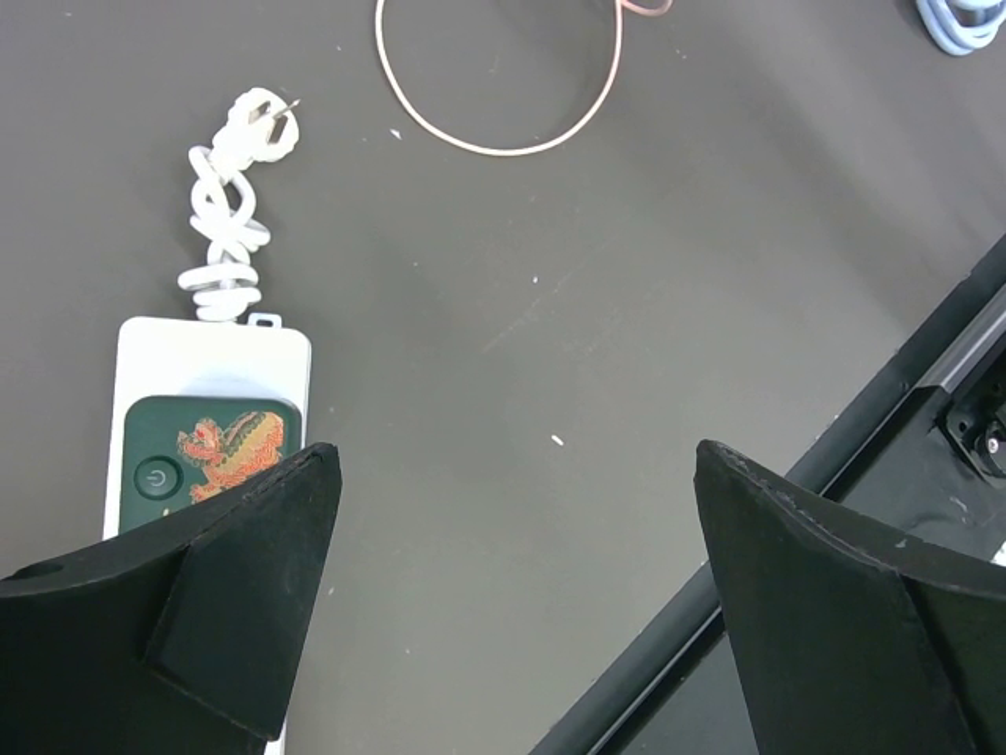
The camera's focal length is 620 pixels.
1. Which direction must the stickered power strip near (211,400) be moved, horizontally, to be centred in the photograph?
right
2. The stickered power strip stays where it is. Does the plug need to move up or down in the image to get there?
down
